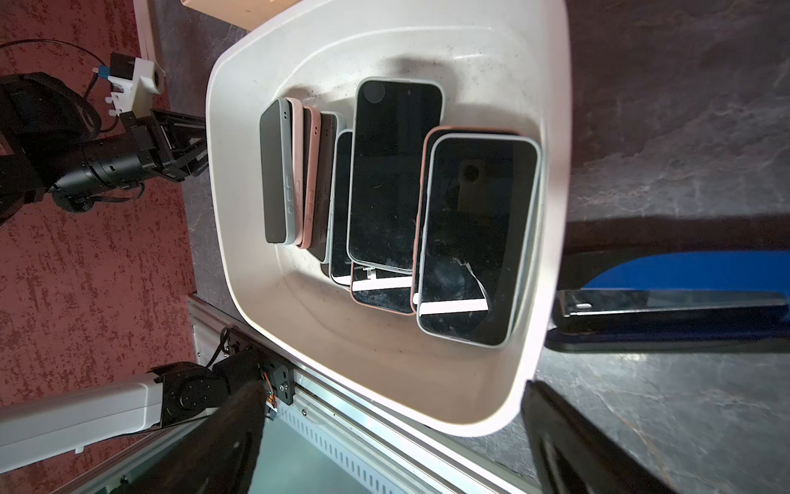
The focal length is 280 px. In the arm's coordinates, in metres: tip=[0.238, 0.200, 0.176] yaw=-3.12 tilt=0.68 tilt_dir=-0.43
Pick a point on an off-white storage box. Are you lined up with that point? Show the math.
Off-white storage box: at (551, 171)
Where the gripper would land if lowered vertically: (505, 284)
Error right in the picture ≈ 0.032 m
Error up in the picture ≈ 0.073 m
Picture right, in the arm's axes = (cos(yaw), sin(yaw)) = (cos(-3.12), sin(-3.12)) = (-1.000, -0.022)
Picture up, in the arm's axes = (-sin(yaw), cos(yaw)) = (0.022, -1.000)
Move = error right * picture right + error up * picture up = 0.032 * (-1.000, -0.022) + 0.073 * (0.022, -1.000) = (-0.030, -0.074) m
Target = tip + move = (0.238, 0.200) + (-0.030, -0.074) = (0.208, 0.126) m
Length of the move = sqrt((-0.030)^2 + (-0.074)^2) = 0.080 m
Lined up (within 0.02 m)? 0.080 >= 0.02, so no
